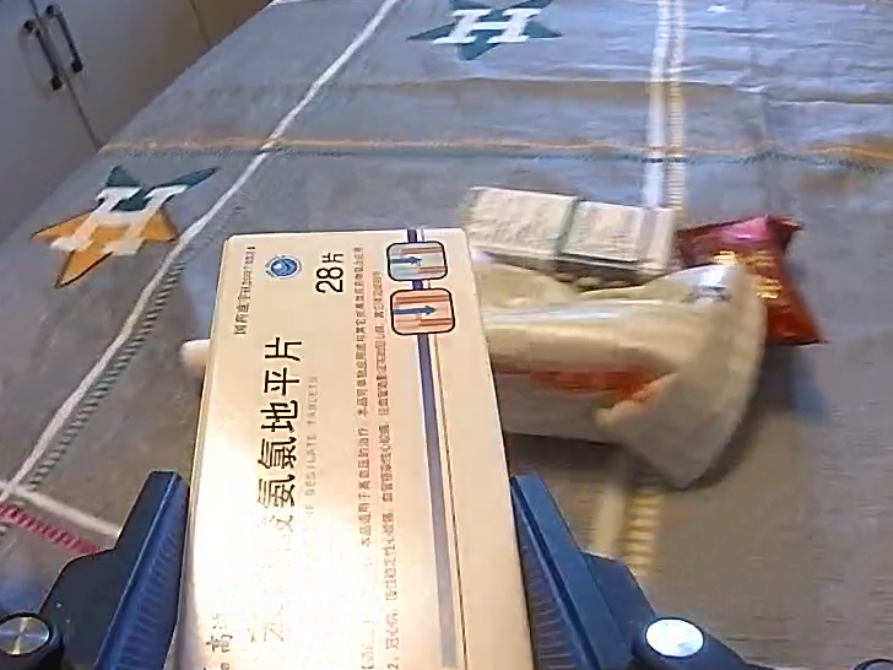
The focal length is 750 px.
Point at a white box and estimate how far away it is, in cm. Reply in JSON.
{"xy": [356, 635], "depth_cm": 9.6}
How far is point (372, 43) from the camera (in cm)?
49.6
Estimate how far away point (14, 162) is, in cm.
109.4
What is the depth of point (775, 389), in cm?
21.3
